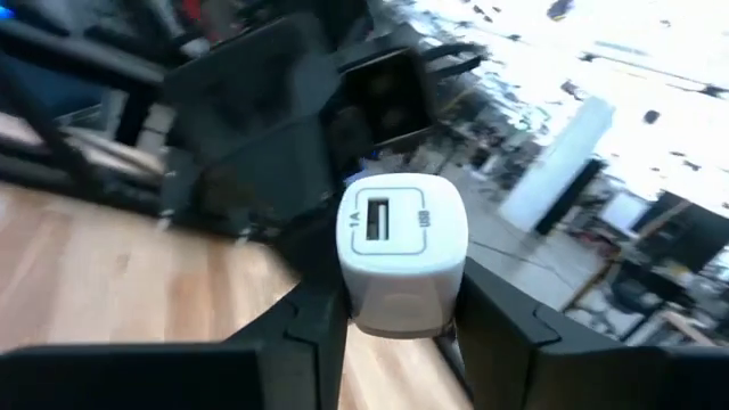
Need depth of the USB port located at 376,216 from the camera. Reply in plain English. -> The camera sees the USB port located at 376,216 at a depth of 8.6 centimeters.
is point 540,141 nearer to camera compared to point 377,306
Yes or no? -> No
Tell me whether point 150,286 is closer to the camera than point 679,245. Yes or no? -> Yes
Along the viewing direction, how far away is point 103,222? Reply in plain English. -> The depth of point 103,222 is 44.1 centimeters.
Tell me: point 533,189 or point 365,116, which is nearer the camera? Reply in plain English. -> Looking at point 533,189 and point 365,116, what sits nearer the lens is point 365,116.
how far point 377,306 from the USB port located at 376,216
Reply in plain English. -> Point 377,306 and the USB port located at 376,216 sit about 2.1 centimeters from each other.
